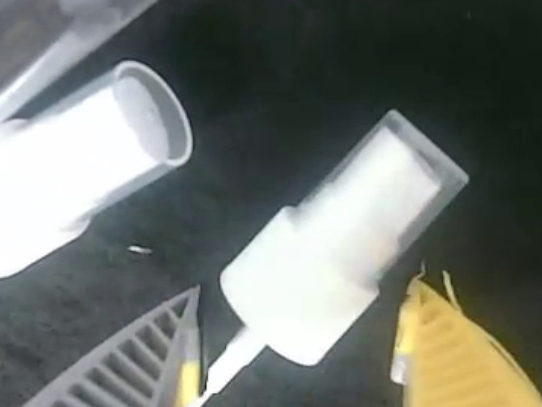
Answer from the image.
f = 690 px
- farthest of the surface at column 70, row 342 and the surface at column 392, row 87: The surface at column 70, row 342
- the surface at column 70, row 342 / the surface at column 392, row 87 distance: 0.085 m
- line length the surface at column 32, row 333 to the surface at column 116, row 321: 0.019 m
